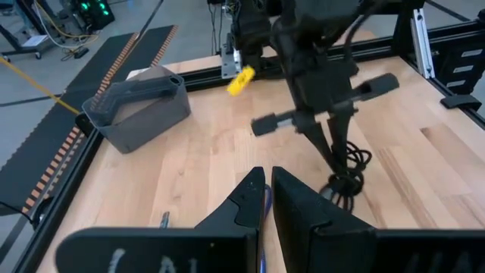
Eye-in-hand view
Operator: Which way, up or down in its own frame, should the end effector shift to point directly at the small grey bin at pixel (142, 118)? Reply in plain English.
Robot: For pointing at the small grey bin at pixel (142, 118), the required vertical shift in the gripper's own frame is down.
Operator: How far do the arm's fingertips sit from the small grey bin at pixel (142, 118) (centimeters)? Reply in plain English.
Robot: About 43.5 cm from the small grey bin at pixel (142, 118).
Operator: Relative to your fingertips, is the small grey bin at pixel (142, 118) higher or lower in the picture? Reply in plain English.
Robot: The small grey bin at pixel (142, 118) is higher in the picture.
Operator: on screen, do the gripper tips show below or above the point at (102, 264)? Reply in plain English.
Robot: In the 2D image, the gripper tips are above the point at (102, 264).
